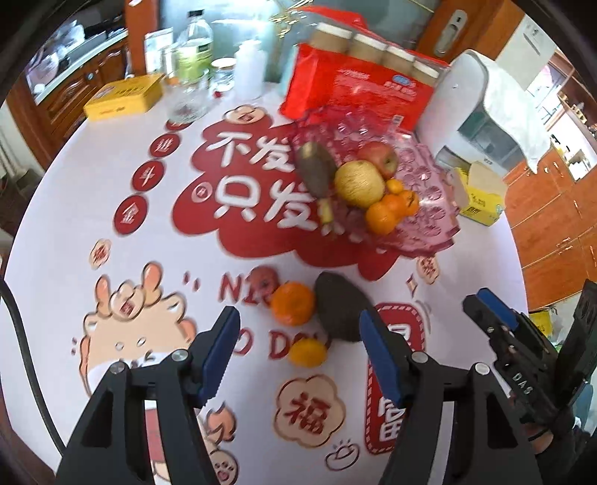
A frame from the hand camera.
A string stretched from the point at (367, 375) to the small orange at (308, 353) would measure 9.1 centimetres.
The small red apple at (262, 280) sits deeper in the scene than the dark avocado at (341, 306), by 4.2 centimetres.
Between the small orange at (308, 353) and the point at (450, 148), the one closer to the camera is the small orange at (308, 353).
